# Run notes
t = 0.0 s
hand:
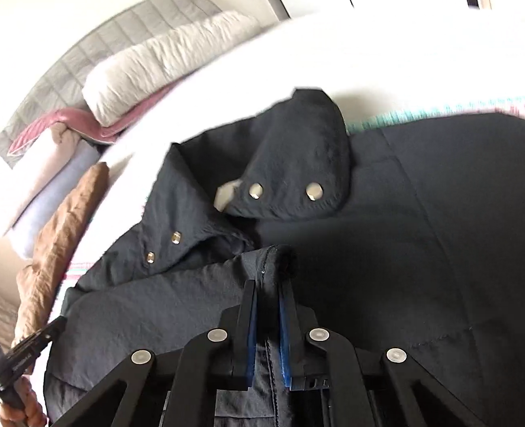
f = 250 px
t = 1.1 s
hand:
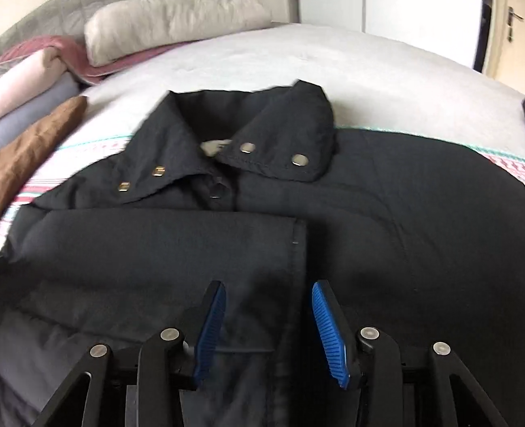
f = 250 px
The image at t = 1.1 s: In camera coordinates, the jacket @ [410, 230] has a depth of fifteen centimetres.
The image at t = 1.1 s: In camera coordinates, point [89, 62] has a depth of seventy centimetres.
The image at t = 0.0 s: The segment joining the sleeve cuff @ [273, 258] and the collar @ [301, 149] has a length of ten centimetres.
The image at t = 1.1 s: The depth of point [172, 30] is eighty centimetres.
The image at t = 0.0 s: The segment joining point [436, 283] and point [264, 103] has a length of thirty-six centimetres.
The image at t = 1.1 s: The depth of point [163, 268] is fifteen centimetres.
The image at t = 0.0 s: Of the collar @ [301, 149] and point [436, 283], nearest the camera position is point [436, 283].
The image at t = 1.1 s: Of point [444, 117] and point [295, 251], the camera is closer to point [295, 251].
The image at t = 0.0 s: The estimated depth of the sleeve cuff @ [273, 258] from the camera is twelve centimetres.
